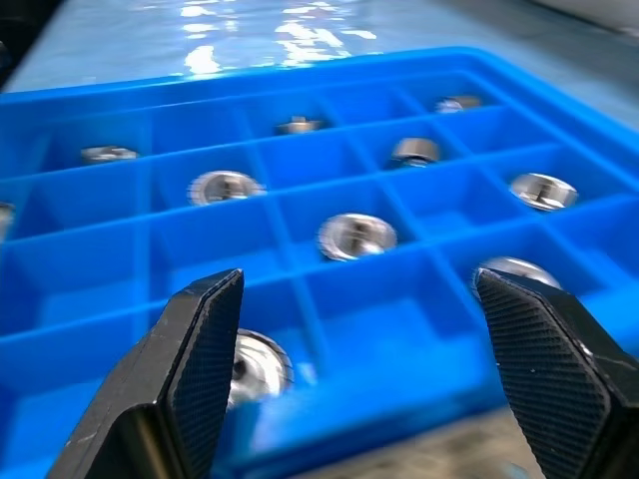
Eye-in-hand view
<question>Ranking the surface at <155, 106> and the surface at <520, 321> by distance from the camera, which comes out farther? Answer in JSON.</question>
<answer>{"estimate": "surface at <155, 106>"}</answer>
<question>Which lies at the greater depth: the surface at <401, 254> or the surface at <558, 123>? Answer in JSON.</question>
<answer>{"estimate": "surface at <558, 123>"}</answer>
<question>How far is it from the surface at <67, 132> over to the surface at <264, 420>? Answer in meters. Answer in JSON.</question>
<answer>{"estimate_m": 0.212}</answer>
